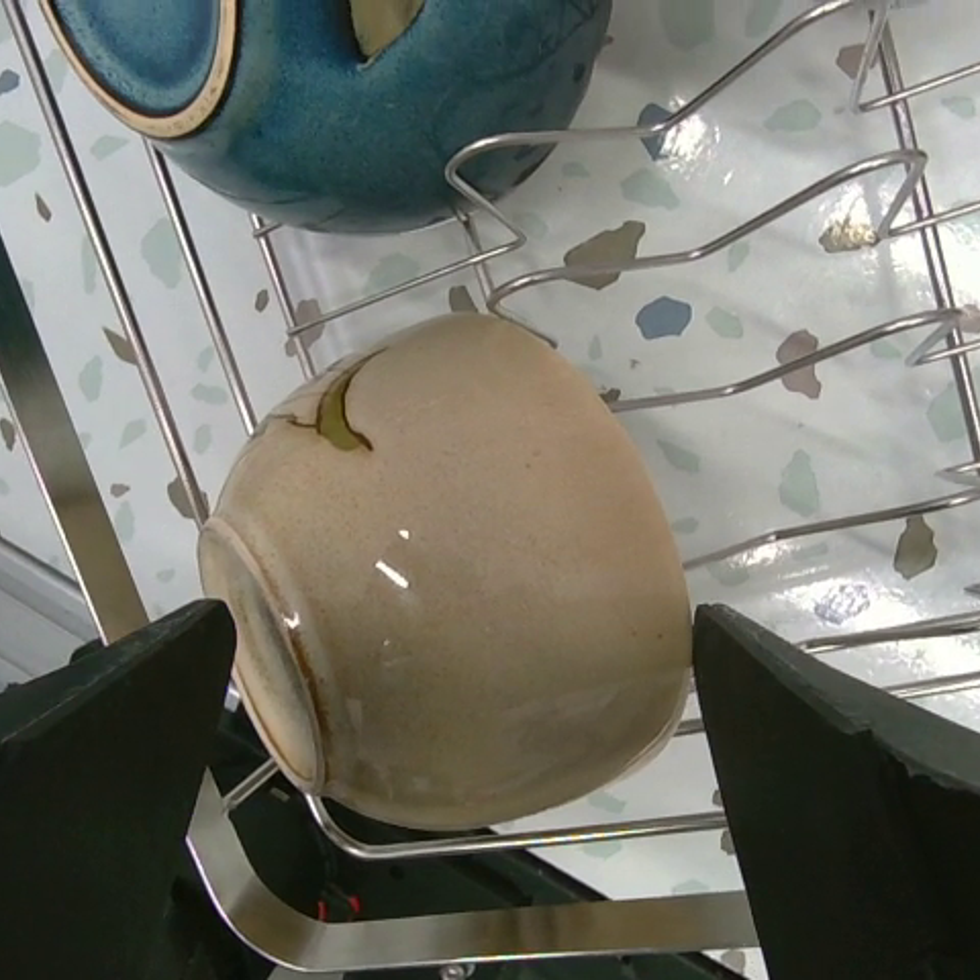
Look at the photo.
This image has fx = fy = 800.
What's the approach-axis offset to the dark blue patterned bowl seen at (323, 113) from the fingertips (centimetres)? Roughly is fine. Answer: 6 centimetres.
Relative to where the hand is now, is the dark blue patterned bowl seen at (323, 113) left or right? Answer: Left.
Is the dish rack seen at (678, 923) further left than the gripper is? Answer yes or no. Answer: No.
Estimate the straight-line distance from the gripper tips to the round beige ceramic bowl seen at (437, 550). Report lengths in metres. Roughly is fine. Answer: 0.02 metres.
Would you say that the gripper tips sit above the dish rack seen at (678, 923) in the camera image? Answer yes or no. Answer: Yes.
